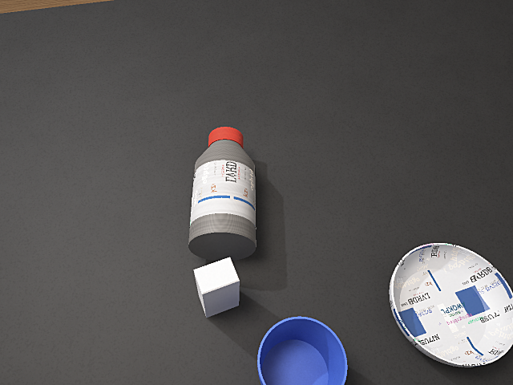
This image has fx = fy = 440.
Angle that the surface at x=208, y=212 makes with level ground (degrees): 24°
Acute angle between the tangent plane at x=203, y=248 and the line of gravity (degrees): 0°
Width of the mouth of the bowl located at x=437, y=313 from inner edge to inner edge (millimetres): 87 mm
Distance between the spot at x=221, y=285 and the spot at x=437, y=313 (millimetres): 166 mm
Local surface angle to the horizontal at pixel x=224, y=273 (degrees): 0°
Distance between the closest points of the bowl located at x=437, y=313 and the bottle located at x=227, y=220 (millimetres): 101 mm
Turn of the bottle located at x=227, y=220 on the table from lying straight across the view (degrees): 89°
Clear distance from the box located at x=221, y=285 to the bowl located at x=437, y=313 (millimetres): 108 mm
